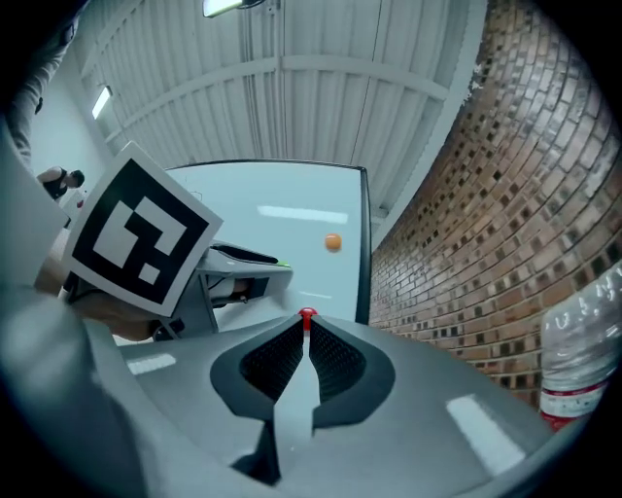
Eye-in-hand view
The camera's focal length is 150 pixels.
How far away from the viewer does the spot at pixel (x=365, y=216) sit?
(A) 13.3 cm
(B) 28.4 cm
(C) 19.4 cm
(B)

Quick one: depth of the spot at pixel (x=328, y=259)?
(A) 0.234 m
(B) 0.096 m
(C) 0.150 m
(A)

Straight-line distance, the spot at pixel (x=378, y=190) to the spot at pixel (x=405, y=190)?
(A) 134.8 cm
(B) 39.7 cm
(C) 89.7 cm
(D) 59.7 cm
(B)

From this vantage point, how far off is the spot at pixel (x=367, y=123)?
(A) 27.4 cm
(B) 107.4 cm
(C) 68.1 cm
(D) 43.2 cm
(B)

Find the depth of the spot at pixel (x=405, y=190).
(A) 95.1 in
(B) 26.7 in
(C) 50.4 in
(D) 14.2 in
(C)

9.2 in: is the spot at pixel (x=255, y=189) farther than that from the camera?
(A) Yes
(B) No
(A)

